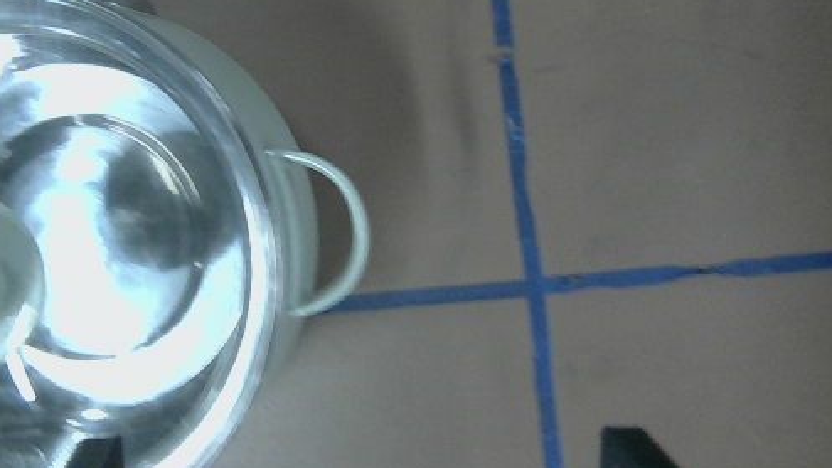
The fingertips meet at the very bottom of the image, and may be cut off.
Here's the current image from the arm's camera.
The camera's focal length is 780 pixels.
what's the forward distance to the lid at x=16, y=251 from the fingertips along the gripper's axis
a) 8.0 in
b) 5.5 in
b

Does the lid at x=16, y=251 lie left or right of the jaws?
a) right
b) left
b

